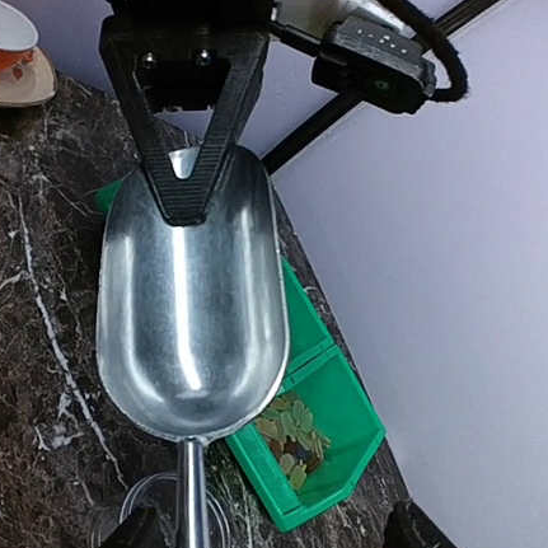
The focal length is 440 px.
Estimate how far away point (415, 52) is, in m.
0.159
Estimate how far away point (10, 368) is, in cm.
26.7
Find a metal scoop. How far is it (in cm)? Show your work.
Position in the image: (191, 305)
Opposite edges: (106, 390), (284, 370)
Apparent size = sqrt((284 - 106)^2 + (390 - 370)^2) = 179 px
True size ≈ 6.0 cm
Distance from the camera = focal length * true size / apparent size = 440 * 6.0 / 179 = 14.7 cm
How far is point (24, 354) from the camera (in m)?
0.283
